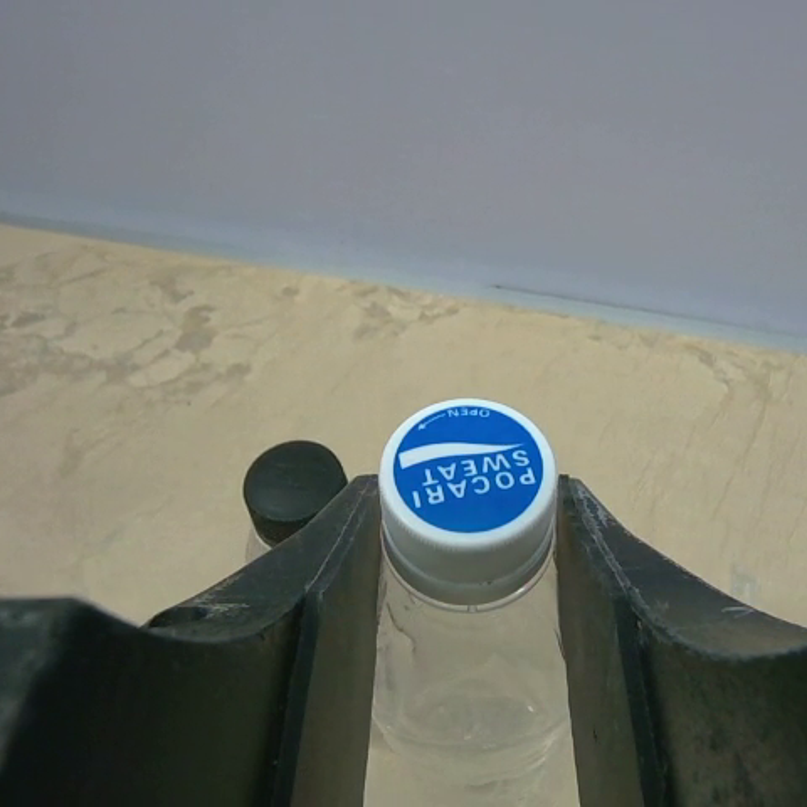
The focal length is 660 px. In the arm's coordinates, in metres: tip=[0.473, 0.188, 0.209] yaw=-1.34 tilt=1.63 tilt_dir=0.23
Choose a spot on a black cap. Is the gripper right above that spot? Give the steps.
Black cap: at (298, 478)
Going straight down, the gripper lands at: (471, 493)
Gap right in the image ≈ -0.051 m
Gap up in the image ≈ 0.027 m
Image right, in the arm's axes = (cos(yaw), sin(yaw)) = (cos(-1.34), sin(-1.34)) = (0.229, -0.973)
Image up, in the arm's axes = (-sin(yaw), cos(yaw)) = (0.973, 0.229)
Move = gap right × image right + gap up × image up = -0.051 × (0.229, -0.973) + 0.027 × (0.973, 0.229) = (0.015, 0.056) m
New position = tip + move = (0.473, 0.188) + (0.015, 0.056) = (0.488, 0.244) m
Distance to move = √(0.015² + 0.056²) = 0.058 m
Lined up (within 0.02 m)? 0.058 ≥ 0.02, so no
